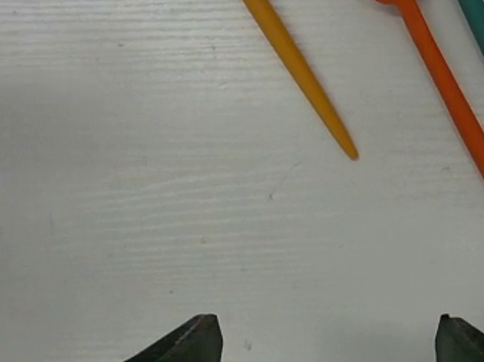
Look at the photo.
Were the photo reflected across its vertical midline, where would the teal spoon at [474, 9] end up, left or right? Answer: left
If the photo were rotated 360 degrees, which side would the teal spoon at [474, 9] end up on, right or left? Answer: right
